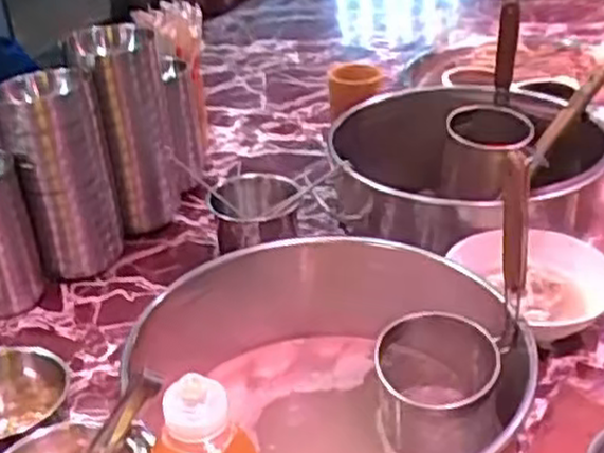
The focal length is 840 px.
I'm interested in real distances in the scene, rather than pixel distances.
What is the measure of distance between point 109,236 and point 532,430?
55.2cm

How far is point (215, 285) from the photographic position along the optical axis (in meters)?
0.879

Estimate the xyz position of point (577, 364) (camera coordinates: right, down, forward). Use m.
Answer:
(0.276, 0.139, 0.848)

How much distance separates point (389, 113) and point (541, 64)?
1.660ft

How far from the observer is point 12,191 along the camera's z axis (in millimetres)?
934

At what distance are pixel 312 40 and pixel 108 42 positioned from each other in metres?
0.760

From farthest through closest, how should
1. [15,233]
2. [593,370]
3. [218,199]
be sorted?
[218,199]
[15,233]
[593,370]

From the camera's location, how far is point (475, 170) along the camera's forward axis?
1167 millimetres

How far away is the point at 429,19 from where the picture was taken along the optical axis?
1965 millimetres

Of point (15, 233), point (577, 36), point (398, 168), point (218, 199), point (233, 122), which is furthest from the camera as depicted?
point (577, 36)

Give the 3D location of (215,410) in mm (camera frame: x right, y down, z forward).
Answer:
(-55, 117, 533)

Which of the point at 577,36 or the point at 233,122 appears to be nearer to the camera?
the point at 233,122

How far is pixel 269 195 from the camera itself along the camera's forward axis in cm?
108.4

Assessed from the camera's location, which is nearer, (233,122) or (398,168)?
(398,168)

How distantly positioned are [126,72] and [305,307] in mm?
368

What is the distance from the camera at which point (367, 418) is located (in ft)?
2.725

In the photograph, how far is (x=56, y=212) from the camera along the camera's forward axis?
980mm

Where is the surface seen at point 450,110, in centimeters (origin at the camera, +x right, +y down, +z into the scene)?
(21.0, -16.4, 119.2)

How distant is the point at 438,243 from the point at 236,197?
255 millimetres

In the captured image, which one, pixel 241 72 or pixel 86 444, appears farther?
pixel 241 72

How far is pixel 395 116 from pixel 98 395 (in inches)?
21.80

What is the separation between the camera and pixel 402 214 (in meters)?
1.020

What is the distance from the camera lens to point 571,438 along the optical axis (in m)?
0.746
